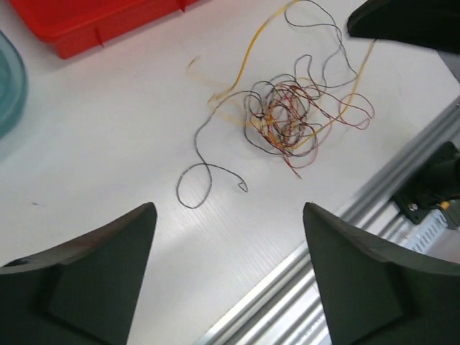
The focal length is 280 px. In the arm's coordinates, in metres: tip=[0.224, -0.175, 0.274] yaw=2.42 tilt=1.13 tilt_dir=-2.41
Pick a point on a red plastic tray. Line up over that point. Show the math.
Red plastic tray: at (94, 21)
Going straight down, the gripper lands at: (173, 232)
Offset right in the image ≈ -0.115 m
Offset up in the image ≈ 0.258 m
Image right, in the arm's axes = (cos(yaw), sin(yaw)) = (cos(2.42), sin(2.42)) = (-0.751, 0.661)
Image up, in the arm's axes = (-sin(yaw), cos(yaw)) = (-0.661, -0.751)
Move = offset right · image right + offset up · image up = -0.115 · (-0.751, 0.661) + 0.258 · (-0.661, -0.751) = (-0.084, -0.270) m
Target = tip + move = (0.224, -0.175) + (-0.084, -0.270) = (0.140, -0.445) m
Distance to move = √((-0.084)² + (-0.270)²) = 0.283 m
Lined up to begin with (within 0.02 m)? 0.283 ≥ 0.02, so no
